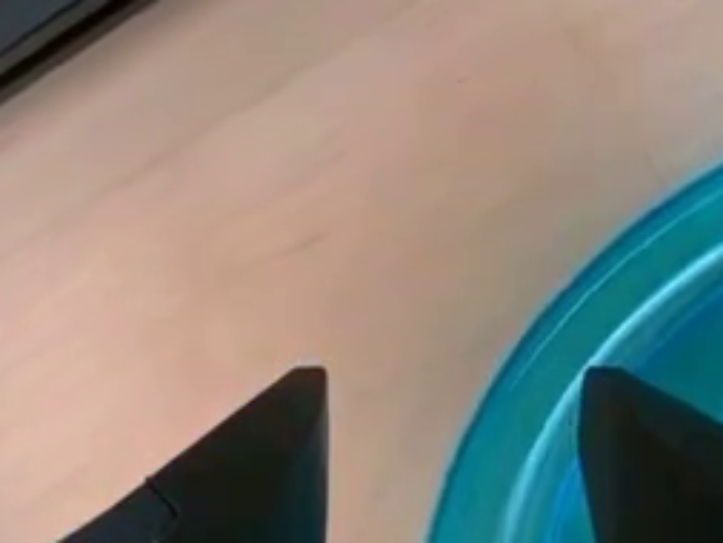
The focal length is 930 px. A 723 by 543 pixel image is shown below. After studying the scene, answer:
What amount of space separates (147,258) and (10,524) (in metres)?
0.05

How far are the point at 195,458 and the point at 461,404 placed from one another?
6.5 centimetres

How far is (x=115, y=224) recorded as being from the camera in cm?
14.0

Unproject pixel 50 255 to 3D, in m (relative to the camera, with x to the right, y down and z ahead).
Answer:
(-0.048, -0.002, 0.142)

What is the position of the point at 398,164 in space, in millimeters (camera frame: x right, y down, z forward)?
(5, -15, 133)

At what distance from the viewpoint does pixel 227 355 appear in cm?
14.2

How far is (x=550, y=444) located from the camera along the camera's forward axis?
135mm

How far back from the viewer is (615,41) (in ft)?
0.41

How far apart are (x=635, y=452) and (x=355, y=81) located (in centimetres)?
6.7

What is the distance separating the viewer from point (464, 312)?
13.6 cm

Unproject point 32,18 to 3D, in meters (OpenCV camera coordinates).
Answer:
(-0.043, -0.033, 0.122)

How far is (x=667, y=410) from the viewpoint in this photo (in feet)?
0.30

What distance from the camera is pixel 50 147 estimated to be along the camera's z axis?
0.14 meters

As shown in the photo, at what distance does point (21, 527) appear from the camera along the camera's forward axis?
15.1 cm

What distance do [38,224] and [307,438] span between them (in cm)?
7.4

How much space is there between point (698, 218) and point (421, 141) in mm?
40

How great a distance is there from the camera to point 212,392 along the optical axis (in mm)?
143
